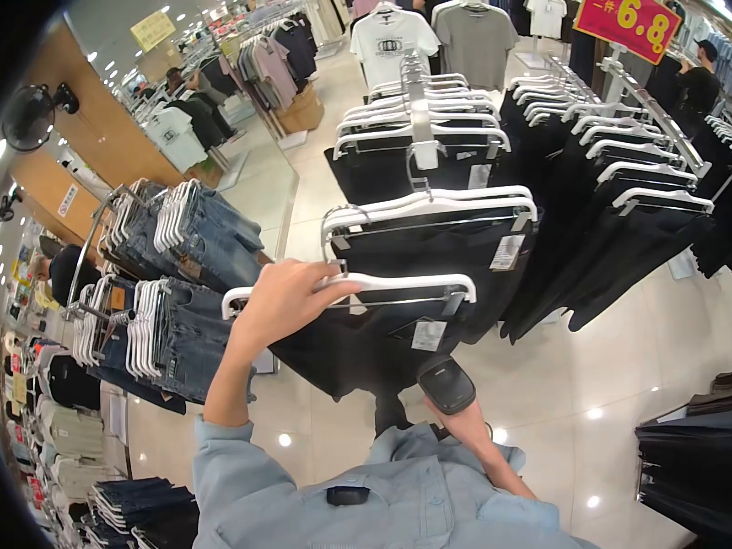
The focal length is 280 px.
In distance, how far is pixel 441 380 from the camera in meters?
0.389

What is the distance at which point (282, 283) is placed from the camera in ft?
0.980

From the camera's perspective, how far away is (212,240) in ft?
3.736

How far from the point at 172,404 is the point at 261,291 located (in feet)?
3.603

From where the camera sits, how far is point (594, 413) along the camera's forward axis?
43.08 inches

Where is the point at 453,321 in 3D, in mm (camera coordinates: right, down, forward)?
(136, 74, 426)

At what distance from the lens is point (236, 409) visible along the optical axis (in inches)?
12.61

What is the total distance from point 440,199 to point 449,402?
29.6 centimetres

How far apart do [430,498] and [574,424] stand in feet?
5.206

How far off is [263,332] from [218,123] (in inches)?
106.98

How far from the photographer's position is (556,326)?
1377mm

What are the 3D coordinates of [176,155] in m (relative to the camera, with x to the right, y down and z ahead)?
(-1.725, -1.055, 1.943)

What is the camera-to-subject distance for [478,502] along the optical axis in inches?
9.20

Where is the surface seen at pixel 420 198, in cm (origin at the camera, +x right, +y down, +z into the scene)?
(7.7, -11.0, 39.3)

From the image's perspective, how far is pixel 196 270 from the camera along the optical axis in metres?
1.169

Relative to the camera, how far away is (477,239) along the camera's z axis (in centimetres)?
45.6
